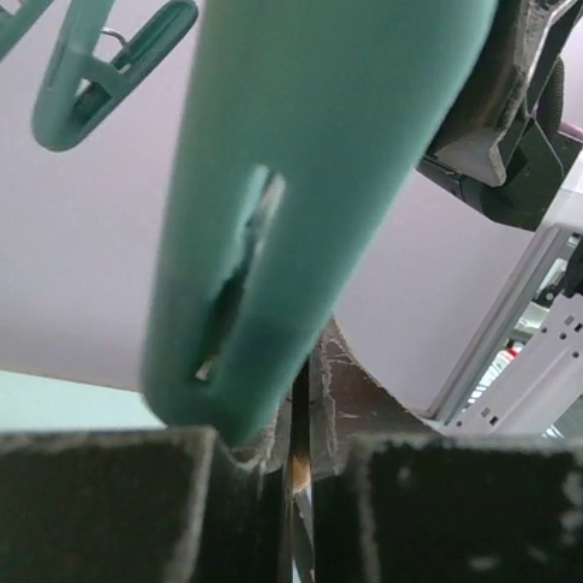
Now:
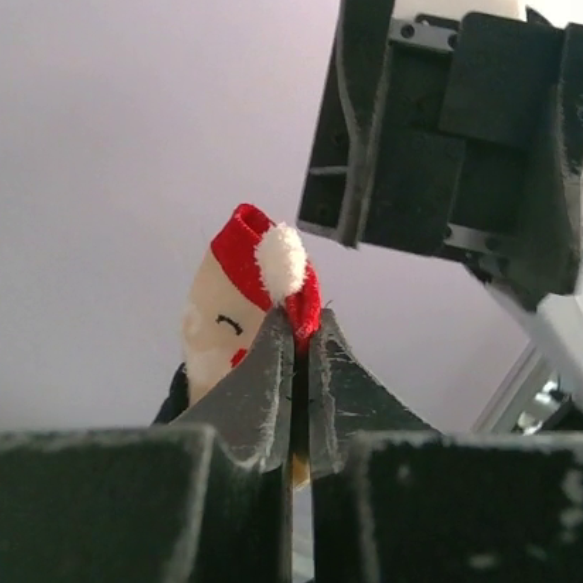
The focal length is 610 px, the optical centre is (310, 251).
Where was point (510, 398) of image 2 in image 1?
[546, 245]
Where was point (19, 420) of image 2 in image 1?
[103, 341]
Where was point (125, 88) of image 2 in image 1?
out of view
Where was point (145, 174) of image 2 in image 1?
[181, 88]
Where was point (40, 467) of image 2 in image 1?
on the gripper
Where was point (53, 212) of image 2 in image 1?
[96, 142]
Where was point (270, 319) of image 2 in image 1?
moved
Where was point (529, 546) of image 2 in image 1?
on the gripper
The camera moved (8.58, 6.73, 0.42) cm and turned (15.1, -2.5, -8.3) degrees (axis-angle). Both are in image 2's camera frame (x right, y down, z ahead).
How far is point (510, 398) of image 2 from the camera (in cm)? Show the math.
Same point in image 1: (546, 245)
Lens distortion: small
Corrected for the turn = (546, 245) rotated by (-15.1, 2.5, 8.3) degrees = (574, 449)
Disparity in x = 574 - 510 = 64 px
Pixels from centre = 574 - 310 = 264 px
Depth = (focal length × move right - pixels from centre × move ahead) / disparity = (610 × 8.58 - 264 × 0.42) / 64 = (5233.8 - 110.88) / 64 = 5122.92 / 64 = 80.0 cm
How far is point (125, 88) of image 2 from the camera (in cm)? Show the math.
Same point in image 1: out of view, so can't triangulate
Depth by eye ≈ 62.3 cm
